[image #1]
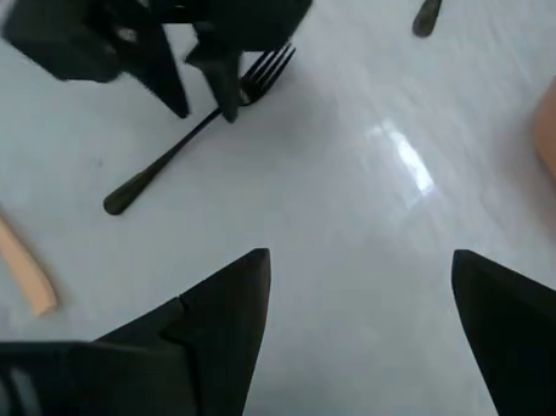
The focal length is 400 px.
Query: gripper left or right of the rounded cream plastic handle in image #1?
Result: right
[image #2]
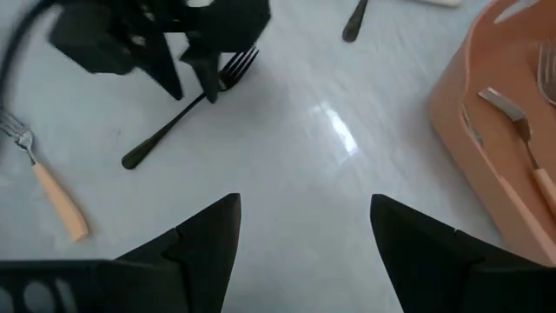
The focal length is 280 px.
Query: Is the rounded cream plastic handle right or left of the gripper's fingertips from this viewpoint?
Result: left
